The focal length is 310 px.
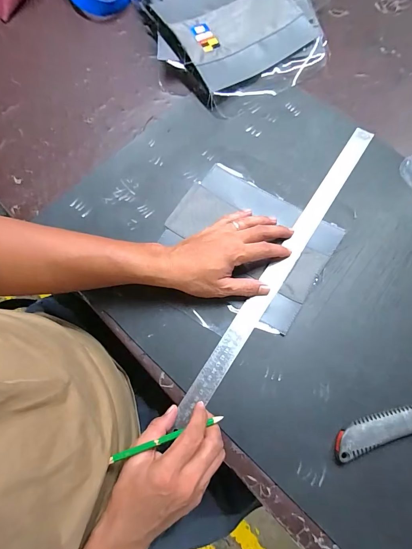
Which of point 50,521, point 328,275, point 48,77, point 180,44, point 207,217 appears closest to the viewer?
point 50,521

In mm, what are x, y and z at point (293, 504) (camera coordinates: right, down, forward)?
(100, 263, 310)

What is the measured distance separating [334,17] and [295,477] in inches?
29.78

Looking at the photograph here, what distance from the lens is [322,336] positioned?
380 mm

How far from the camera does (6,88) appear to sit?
0.597 metres

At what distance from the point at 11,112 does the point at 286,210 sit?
48.5 cm

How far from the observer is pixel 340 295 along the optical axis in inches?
15.76

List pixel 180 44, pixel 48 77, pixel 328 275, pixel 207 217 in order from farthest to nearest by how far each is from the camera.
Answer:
pixel 48 77 > pixel 180 44 > pixel 207 217 > pixel 328 275

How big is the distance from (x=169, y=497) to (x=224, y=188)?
394 millimetres

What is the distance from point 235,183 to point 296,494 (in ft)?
1.372

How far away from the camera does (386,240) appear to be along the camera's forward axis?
42.6cm

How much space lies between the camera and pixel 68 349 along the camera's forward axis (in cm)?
34.3

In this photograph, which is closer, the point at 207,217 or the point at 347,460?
the point at 347,460

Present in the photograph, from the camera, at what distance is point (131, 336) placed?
0.399 m

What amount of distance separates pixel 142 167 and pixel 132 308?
0.755ft

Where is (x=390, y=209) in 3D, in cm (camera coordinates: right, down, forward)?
(26.9, -8.9, 44.8)

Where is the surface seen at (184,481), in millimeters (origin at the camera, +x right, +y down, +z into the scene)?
(-20, 201, 272)

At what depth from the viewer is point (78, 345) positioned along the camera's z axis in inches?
14.28

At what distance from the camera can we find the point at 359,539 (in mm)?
292

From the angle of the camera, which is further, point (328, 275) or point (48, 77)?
point (48, 77)

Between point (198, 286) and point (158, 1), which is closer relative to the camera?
point (198, 286)

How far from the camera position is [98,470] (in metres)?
0.290

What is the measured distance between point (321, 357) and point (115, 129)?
47.5cm
